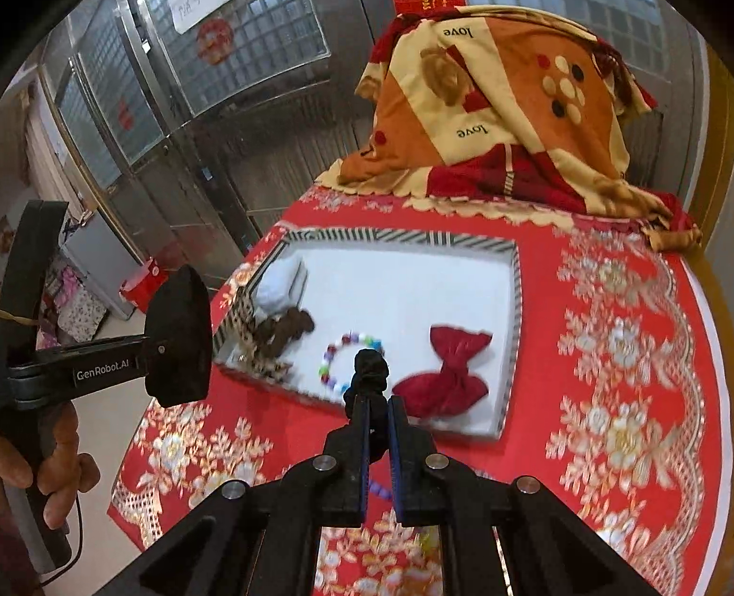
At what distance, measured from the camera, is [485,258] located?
344 millimetres

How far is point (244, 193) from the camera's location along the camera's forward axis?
3.638 ft

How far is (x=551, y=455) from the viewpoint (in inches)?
7.38

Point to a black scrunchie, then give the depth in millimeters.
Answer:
(369,372), 124 millimeters

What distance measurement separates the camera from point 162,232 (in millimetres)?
1612

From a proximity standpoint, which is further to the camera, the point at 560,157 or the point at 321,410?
the point at 560,157

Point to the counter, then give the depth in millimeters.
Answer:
[621,372], 211 millimeters

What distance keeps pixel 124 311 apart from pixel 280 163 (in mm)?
2300

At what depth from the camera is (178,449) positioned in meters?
0.271

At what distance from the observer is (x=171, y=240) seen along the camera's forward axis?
163.4 centimetres

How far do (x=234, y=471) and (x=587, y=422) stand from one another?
0.352m

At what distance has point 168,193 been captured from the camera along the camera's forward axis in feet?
4.064

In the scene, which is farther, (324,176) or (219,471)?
(324,176)

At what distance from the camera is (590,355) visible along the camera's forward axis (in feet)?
0.772

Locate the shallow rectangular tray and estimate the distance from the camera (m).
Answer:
(515,296), 0.279 m

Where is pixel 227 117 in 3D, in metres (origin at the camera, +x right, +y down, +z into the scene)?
(-0.491, -0.657, 0.814)

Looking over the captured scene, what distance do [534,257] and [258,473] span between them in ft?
1.356

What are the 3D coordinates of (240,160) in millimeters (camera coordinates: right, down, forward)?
(-483, -540, 968)

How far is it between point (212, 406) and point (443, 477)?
0.329 metres

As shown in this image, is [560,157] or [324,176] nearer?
[560,157]
